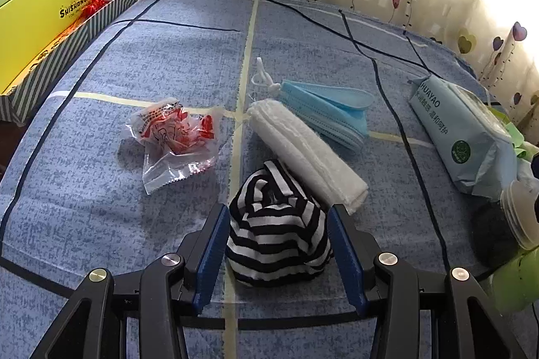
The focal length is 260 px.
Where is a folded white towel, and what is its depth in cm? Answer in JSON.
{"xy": [307, 150], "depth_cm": 16.1}
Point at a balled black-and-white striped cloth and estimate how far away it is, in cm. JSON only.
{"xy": [278, 228], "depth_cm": 12.7}
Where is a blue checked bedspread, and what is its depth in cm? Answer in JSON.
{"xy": [133, 241], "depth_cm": 12.5}
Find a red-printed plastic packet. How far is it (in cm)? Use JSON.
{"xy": [175, 137], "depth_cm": 15.6}
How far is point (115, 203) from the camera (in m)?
0.133
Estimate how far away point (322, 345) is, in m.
0.111
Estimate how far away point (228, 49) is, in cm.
27.1
